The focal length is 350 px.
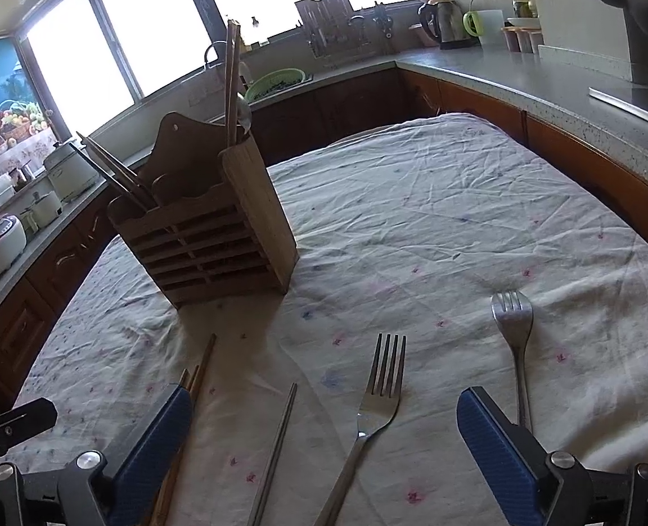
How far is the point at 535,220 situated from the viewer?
0.906 ft

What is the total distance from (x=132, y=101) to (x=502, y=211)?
2.373m

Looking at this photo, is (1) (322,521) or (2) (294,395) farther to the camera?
(2) (294,395)

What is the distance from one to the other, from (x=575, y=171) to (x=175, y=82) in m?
2.169

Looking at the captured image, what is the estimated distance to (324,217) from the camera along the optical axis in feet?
1.321

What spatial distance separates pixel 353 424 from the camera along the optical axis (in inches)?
7.50

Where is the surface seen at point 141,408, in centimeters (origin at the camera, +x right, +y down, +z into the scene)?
(-16.0, 12.4, 25.2)

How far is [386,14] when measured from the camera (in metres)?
1.357

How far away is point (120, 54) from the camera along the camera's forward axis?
1.667 m

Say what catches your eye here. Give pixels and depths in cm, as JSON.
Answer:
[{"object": "fork", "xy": [360, 444], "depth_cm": 17.8}]

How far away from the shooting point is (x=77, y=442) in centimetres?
23.6

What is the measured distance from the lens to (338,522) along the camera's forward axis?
0.143 m

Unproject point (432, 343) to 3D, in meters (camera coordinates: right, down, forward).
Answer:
(0.072, 0.053, 0.219)

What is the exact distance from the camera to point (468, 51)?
0.985 meters

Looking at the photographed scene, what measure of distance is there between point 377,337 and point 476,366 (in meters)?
0.074

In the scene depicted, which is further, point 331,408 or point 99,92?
point 99,92

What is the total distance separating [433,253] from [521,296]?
0.092m
